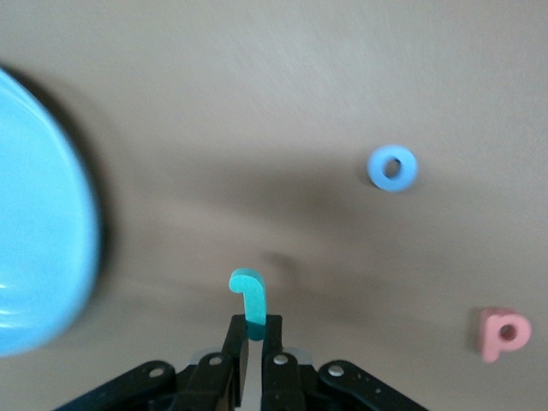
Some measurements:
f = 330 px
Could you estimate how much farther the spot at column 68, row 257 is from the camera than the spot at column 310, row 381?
95 mm
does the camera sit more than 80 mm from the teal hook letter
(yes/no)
Yes
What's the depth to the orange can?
Not found
